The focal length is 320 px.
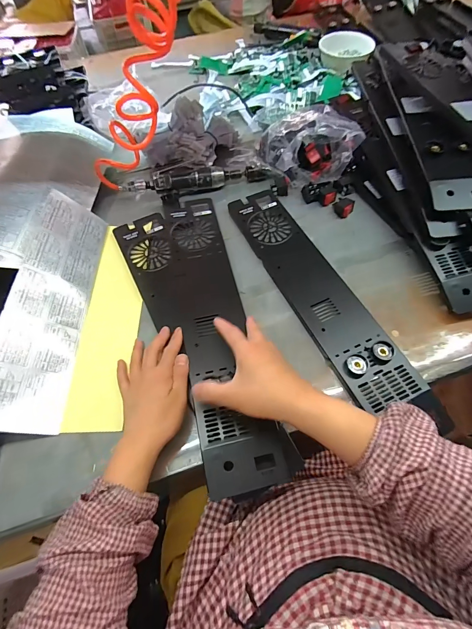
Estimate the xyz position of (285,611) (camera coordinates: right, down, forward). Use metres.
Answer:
(0.045, 0.271, 0.290)

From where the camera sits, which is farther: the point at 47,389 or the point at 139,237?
the point at 139,237

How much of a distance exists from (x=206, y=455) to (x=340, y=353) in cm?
23.0

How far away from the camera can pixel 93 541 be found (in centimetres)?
29.9

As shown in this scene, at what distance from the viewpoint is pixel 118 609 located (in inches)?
11.64

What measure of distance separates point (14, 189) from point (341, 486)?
2.266 feet

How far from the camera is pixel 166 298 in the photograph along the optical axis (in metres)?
0.511

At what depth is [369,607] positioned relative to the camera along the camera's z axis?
0.285 m

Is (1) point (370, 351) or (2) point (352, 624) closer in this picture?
(2) point (352, 624)

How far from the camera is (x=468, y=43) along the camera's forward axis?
2.109 ft

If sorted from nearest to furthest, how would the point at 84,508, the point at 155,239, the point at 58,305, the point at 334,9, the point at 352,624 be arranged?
the point at 352,624, the point at 84,508, the point at 58,305, the point at 155,239, the point at 334,9

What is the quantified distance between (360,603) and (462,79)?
98.6cm

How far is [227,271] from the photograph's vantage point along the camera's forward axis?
52.4cm

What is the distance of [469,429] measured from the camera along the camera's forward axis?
76.9 centimetres

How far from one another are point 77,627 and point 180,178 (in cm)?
63.9

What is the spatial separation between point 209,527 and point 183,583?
0.062 metres

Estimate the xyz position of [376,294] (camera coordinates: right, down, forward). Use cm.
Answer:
(22.5, -3.1, 50.9)

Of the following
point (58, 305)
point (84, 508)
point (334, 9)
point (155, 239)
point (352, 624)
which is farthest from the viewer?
point (334, 9)

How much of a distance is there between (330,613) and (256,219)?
21.55 inches

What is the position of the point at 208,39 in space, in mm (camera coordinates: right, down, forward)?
(-92, -931, 1075)

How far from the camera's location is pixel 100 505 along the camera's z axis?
0.318 metres

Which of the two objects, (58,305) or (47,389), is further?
(58,305)

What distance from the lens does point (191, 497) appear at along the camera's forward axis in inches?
17.89
